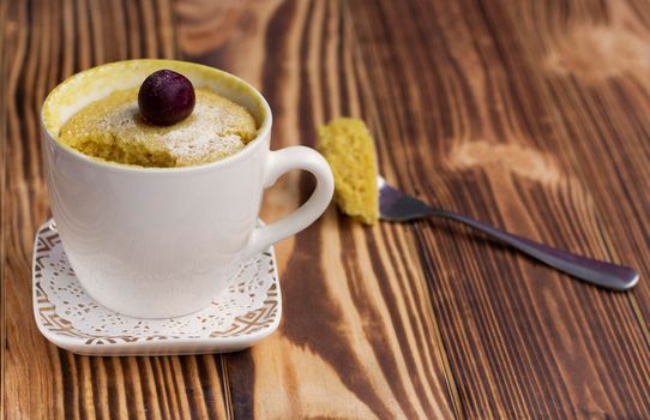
A gripper closing on the white ceramic mug needs an opening of about 9.4 centimetres.
A gripper closing on the dark red cherry at (166, 97) needs an opening of about 2.0 centimetres.
Measured in 3D, the distance from the metal fork at (533, 249) to the white square saucer at (150, 335) is 17.7 centimetres.
The picture puts the metal fork at a depth of 62.4 centimetres.
The real-world distance between the white ceramic mug at (167, 207) and the dark red cherry at (166, 97) is approximately 4.0 centimetres.
